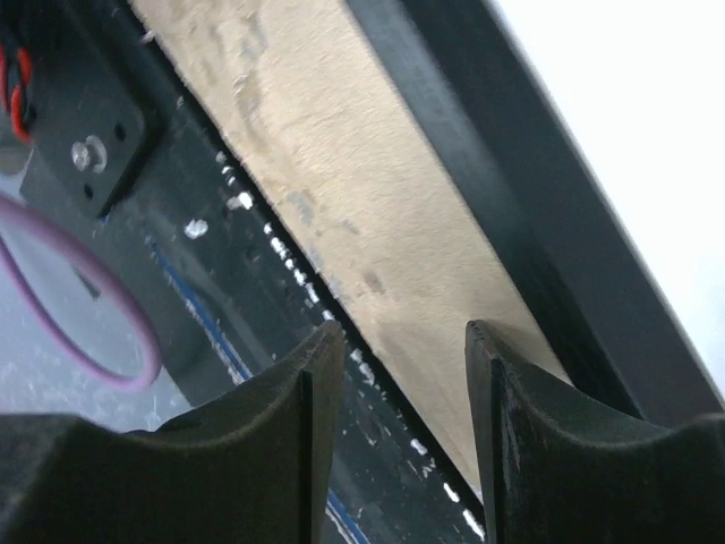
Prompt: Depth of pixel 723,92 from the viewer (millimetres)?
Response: 95 millimetres

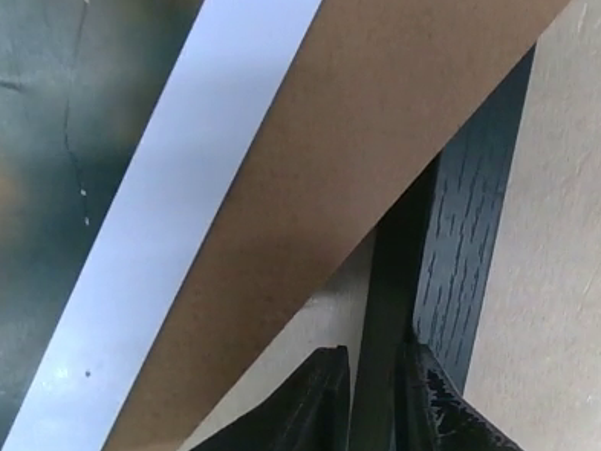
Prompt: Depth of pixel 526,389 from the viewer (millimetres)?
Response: 194 millimetres

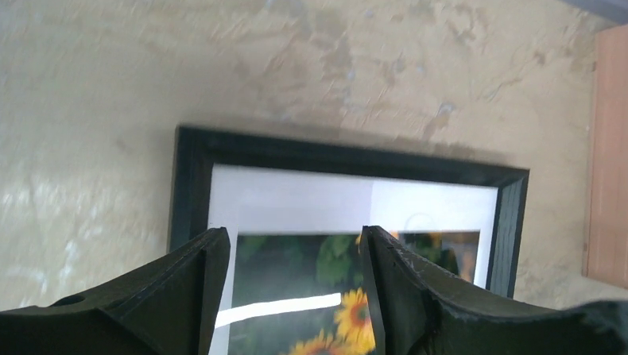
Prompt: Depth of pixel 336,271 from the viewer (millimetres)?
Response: 286 millimetres

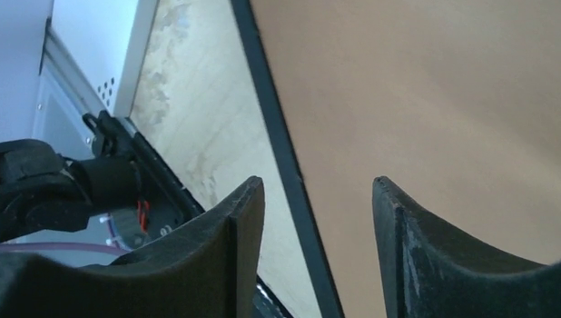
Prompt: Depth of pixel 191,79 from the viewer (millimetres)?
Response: 402 millimetres

